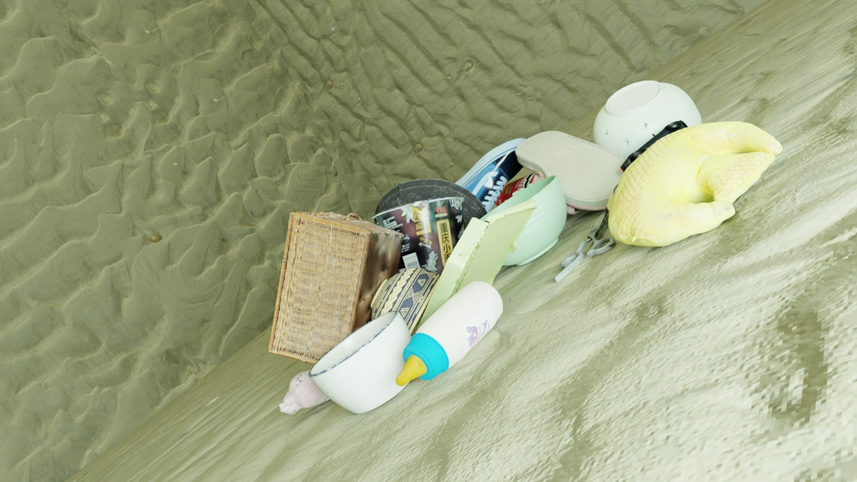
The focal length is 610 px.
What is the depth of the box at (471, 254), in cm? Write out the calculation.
Edge pixels: (533, 201), (419, 323)
Physical size across the line of sight ≈ 19.0 cm
Size in the image = √((533 − 419)² + (323 − 201)²) = 167 px
Depth = focal length × physical size ÷ size in the image = 610 × 19.0 ÷ 167 = 69.4 cm
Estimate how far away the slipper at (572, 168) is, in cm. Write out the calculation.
Edge pixels: (517, 147), (612, 192)
Physical size across the line of sight ≈ 15.6 cm
Size in the image = √((612 − 517)² + (192 − 147)²) = 105 px
Depth = focal length × physical size ÷ size in the image = 610 × 15.6 ÷ 105 = 90.6 cm
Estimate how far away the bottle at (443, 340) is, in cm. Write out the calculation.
Edge pixels: (398, 385), (495, 288)
Physical size across the line of sight ≈ 13.4 cm
Size in the image = √((495 − 398)² + (385 − 288)²) = 137 px
Depth = focal length × physical size ÷ size in the image = 610 × 13.4 ÷ 137 = 59.7 cm
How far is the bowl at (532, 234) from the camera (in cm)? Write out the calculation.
Edge pixels: (482, 220), (560, 183)
Physical size across the line of sight ≈ 11.4 cm
Size in the image = √((560 − 482)² + (220 − 183)²) = 86 px
Depth = focal length × physical size ÷ size in the image = 610 × 11.4 ÷ 86 = 80.9 cm
